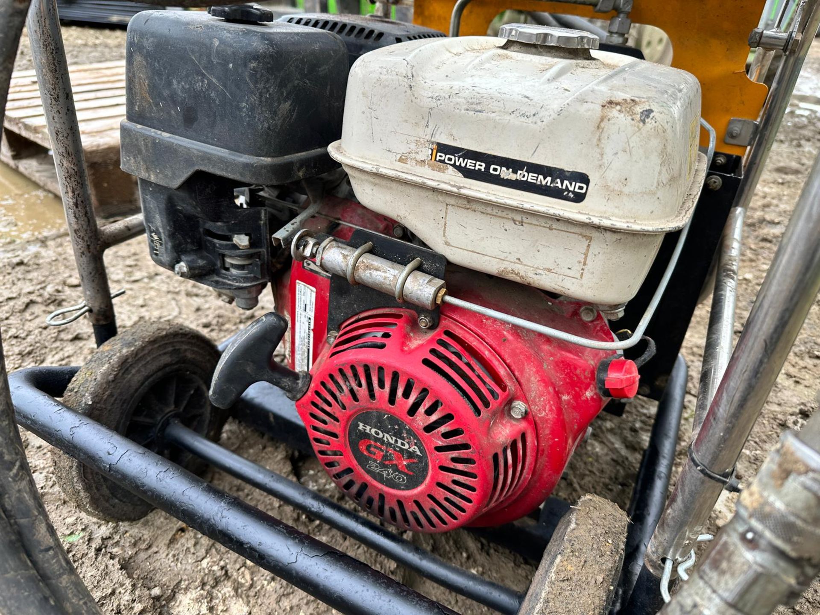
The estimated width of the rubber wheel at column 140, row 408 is 8.0 in.
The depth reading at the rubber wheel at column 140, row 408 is 32.4 in.
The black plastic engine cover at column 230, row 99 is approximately 6.7 in in width.
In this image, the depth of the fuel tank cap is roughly 24.1 in.
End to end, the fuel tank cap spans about 2.9 in.
